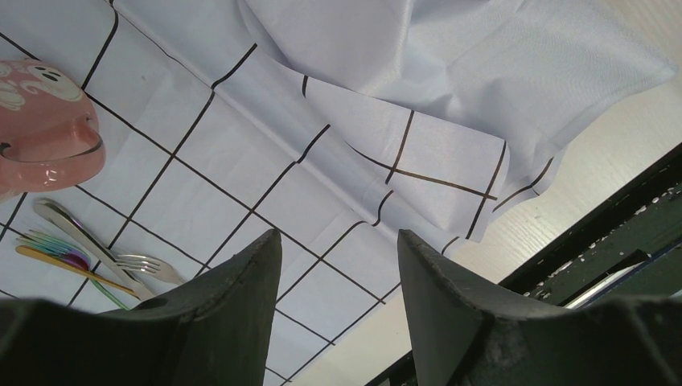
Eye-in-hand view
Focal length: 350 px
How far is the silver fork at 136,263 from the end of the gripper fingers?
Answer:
284 millimetres
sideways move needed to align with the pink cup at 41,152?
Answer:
Left: 192 millimetres
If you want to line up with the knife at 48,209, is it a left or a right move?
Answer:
Left
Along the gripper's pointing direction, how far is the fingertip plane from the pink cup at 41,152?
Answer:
80 millimetres
